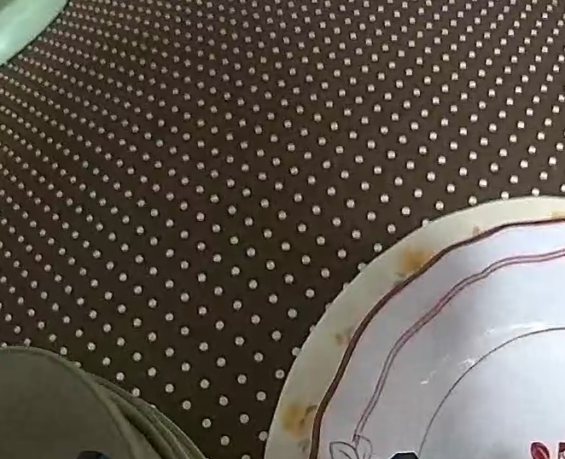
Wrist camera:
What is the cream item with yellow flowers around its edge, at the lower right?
It is a plate with a floral border.
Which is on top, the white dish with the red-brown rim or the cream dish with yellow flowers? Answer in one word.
White
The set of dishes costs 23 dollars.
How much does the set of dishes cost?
23 dollars
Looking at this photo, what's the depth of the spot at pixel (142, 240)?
about 252 mm
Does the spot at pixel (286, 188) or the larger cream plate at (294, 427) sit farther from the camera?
the spot at pixel (286, 188)
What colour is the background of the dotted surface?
Dark brown
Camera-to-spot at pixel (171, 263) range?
about 241 mm
